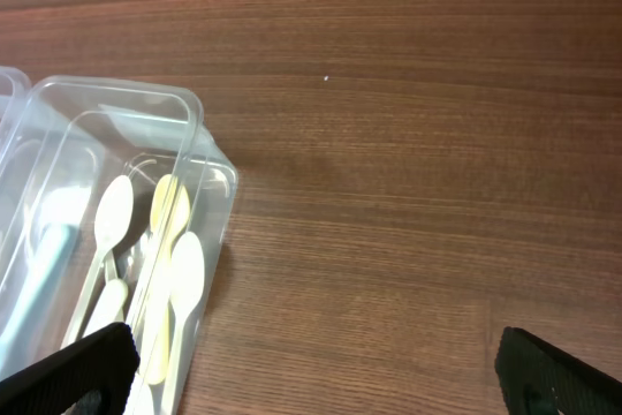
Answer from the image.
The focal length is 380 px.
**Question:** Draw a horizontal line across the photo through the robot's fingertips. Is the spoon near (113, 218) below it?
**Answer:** No.

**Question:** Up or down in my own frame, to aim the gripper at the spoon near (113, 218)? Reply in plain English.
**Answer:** For pointing at the spoon near (113, 218), the required vertical shift in the gripper's frame is down.

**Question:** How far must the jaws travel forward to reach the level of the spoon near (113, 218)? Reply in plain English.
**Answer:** The approach-axis offset between the TCP and the spoon near (113, 218) is 19.9 cm.

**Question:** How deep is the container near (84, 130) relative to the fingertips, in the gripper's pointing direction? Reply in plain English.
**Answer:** The remaining forward travel before the fingers are even with the container near (84, 130) is 21.6 cm.

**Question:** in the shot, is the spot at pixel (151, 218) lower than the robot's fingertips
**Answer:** No.

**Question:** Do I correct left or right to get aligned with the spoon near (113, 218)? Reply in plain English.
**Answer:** Aligning the TCP with the spoon near (113, 218) requires a shift to the left.

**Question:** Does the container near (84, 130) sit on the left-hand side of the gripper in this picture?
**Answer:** Yes.

